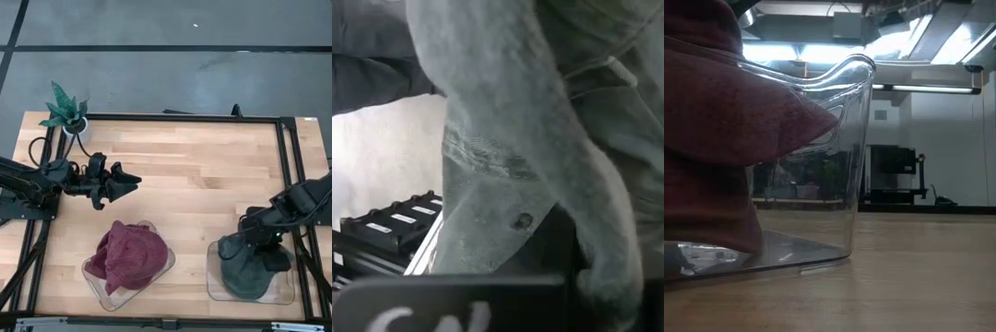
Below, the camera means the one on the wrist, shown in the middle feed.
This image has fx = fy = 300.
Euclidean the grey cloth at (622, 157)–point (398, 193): 1.64 meters
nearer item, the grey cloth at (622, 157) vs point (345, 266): the grey cloth at (622, 157)
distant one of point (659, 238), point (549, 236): point (659, 238)
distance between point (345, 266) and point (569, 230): 0.49 meters
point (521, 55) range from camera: 0.07 meters
